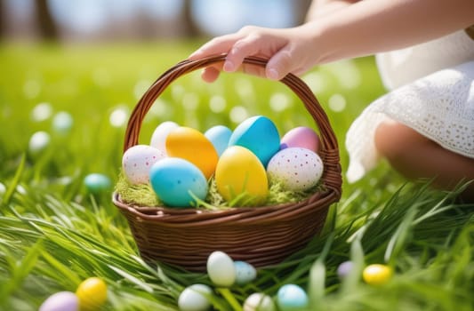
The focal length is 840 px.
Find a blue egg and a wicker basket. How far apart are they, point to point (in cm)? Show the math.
Blue egg: at (178, 182), depth ≈ 81.2 cm
Wicker basket: at (237, 221), depth ≈ 79.5 cm
Offset across the image ≈ 6.8 cm
Depth offset = 81.2 − 79.5 = 1.7 cm
Distance = √(offset across the image² + depth offset²) = √(6.8² + 1.7²) = 7.0 cm
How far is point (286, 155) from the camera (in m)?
0.868
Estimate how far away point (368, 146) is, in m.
1.092
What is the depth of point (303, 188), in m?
0.867
